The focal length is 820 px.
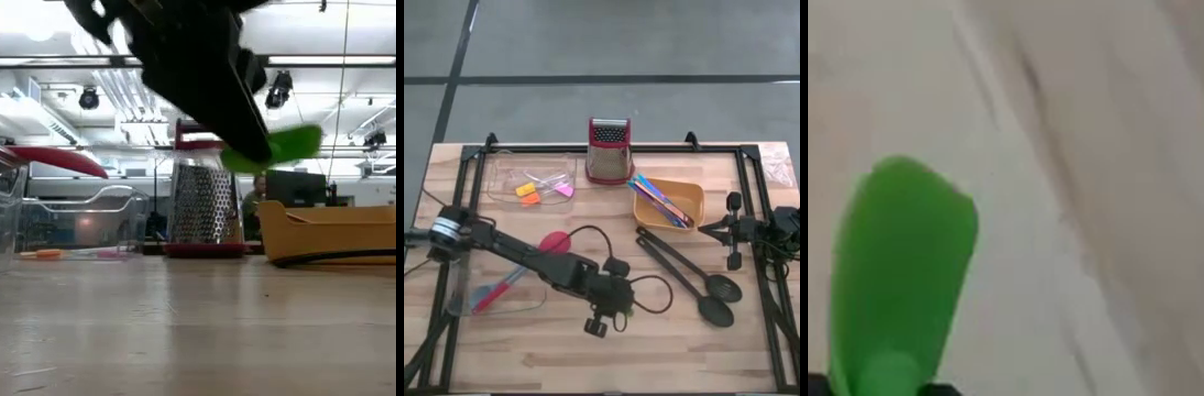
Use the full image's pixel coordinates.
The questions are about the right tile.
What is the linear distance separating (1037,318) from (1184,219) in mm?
45

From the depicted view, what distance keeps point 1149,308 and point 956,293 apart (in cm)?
10.4

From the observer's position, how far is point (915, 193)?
0.116 m

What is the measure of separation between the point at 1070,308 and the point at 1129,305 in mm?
14

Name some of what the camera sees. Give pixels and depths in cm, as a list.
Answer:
- flat green utensil (898, 278): 11.2 cm

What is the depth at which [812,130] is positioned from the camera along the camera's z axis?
0.211m

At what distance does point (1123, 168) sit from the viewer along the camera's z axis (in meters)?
0.223

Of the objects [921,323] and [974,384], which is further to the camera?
[974,384]

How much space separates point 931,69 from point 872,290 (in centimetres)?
12.1

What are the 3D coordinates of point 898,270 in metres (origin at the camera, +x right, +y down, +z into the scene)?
(-0.015, 0.010, 0.113)

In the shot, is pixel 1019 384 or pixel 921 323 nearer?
pixel 921 323

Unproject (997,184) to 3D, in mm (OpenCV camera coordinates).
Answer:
(-3, -3, 216)

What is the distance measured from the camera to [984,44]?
0.227m

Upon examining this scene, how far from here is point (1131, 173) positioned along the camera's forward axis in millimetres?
223

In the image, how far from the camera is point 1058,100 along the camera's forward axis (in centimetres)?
22.5

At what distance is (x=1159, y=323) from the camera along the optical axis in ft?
0.700

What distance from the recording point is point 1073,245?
0.705 feet
